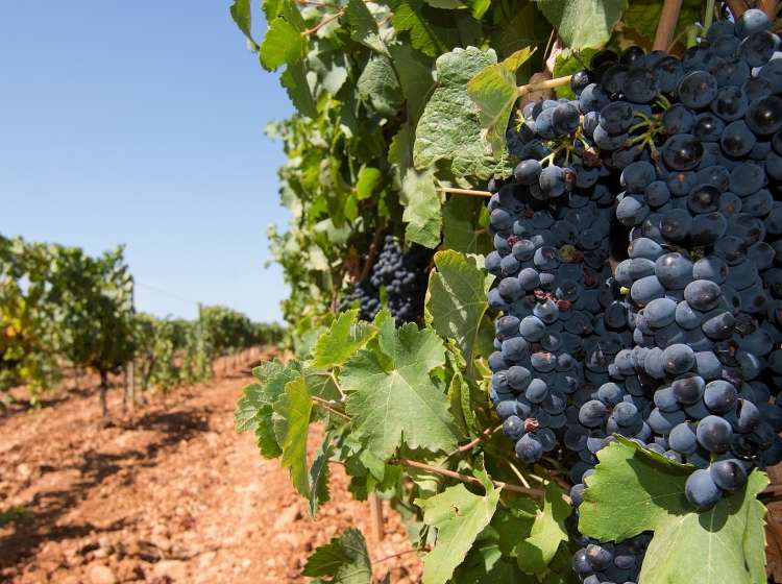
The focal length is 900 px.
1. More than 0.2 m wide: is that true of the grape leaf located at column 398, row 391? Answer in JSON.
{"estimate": false}
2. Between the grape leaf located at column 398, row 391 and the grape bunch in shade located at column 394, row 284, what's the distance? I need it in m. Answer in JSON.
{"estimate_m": 0.459}
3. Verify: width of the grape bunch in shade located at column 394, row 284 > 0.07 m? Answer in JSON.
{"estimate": true}
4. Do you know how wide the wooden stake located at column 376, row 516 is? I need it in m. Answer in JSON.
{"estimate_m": 0.027}
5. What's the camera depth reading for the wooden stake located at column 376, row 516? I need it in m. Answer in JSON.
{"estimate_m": 1.929}
